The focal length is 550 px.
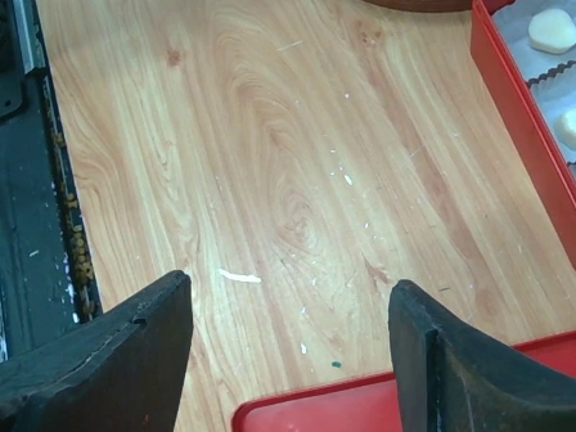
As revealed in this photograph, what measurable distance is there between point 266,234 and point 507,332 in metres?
0.179

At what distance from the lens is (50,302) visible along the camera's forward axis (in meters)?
0.441

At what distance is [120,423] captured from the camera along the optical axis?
0.096m

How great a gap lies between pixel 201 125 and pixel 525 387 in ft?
1.341

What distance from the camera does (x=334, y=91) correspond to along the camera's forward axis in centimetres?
43.2

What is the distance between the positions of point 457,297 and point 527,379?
29.5 cm

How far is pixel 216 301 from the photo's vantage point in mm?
404

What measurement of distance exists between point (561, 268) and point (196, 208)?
0.264m

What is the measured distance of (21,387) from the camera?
75mm

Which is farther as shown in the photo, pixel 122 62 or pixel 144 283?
pixel 122 62

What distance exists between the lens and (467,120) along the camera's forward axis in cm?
39.6

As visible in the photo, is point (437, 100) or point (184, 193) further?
point (184, 193)

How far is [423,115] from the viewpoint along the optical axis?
0.407 metres

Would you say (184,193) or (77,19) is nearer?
(184,193)

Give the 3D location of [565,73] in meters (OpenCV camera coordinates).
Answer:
(0.188, -0.096, 0.365)

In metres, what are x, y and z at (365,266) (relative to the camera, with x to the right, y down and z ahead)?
(0.054, 0.035, 0.382)

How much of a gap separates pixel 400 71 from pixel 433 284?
0.551ft

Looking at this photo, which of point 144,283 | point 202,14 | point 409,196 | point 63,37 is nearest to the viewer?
point 409,196

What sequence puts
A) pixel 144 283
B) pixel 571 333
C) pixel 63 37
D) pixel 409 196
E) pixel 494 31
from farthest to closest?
1. pixel 63 37
2. pixel 144 283
3. pixel 409 196
4. pixel 494 31
5. pixel 571 333

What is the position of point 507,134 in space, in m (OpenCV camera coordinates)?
(0.156, -0.058, 0.385)

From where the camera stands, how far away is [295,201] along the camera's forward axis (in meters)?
0.412

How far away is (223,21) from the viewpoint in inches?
19.08

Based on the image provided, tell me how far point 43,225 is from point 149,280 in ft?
0.378
